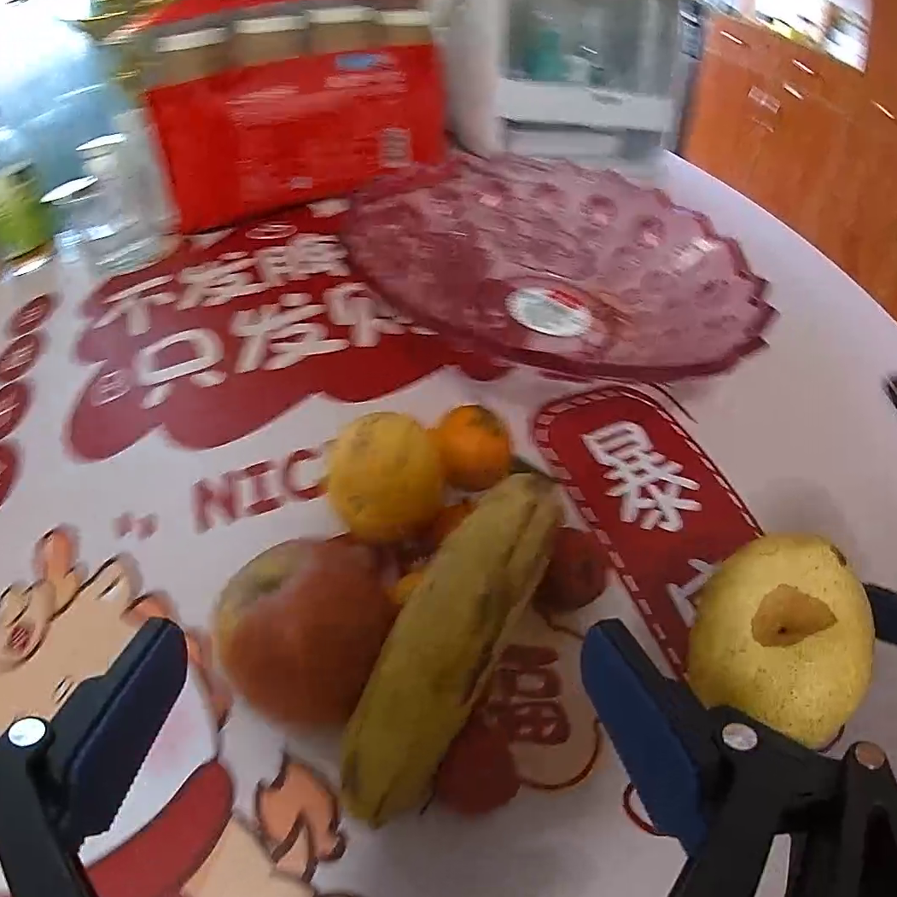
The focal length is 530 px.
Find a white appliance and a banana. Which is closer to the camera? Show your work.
White appliance: pixel (601, 78), depth ≈ 39.1 cm
Banana: pixel (434, 664), depth ≈ 14.9 cm
Comparison: 14.9 < 39.1
Closer: banana
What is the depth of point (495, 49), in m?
0.364
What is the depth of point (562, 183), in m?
0.355
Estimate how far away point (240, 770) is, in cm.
18.1
